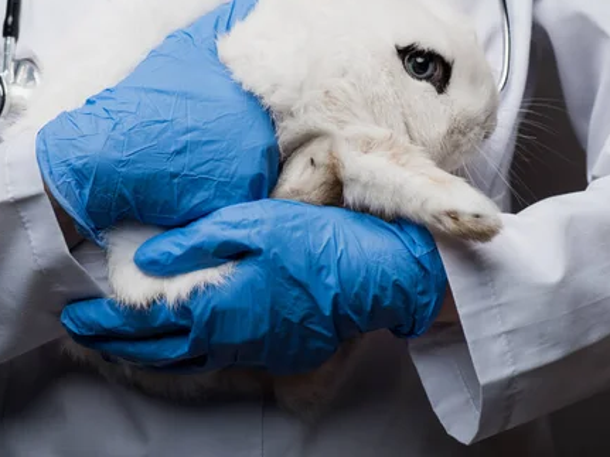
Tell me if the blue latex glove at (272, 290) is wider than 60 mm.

Yes.

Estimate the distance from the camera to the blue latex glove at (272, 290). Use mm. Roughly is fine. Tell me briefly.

735 mm from the camera.

